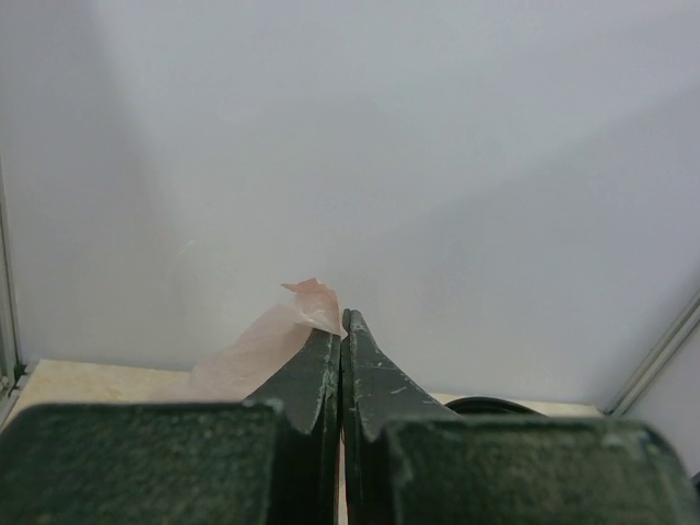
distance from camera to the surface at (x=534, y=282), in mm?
841
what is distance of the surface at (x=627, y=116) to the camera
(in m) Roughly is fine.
0.69
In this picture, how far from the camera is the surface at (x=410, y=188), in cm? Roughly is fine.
71
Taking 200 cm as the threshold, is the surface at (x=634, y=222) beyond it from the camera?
no
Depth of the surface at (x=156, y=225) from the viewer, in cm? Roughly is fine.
68
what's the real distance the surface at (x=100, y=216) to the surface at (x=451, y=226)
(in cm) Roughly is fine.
52
